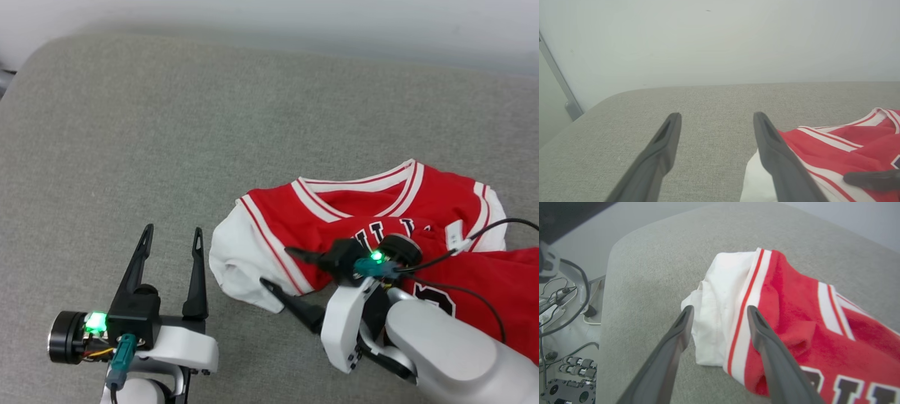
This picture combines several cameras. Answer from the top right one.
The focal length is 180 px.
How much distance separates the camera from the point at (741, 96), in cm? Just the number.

38.1

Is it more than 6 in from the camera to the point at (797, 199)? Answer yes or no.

No.

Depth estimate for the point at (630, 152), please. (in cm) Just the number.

27.0

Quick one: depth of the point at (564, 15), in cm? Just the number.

58.8

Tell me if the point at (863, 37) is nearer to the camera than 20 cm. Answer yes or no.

No.

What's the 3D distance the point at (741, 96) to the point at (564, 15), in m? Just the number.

0.651

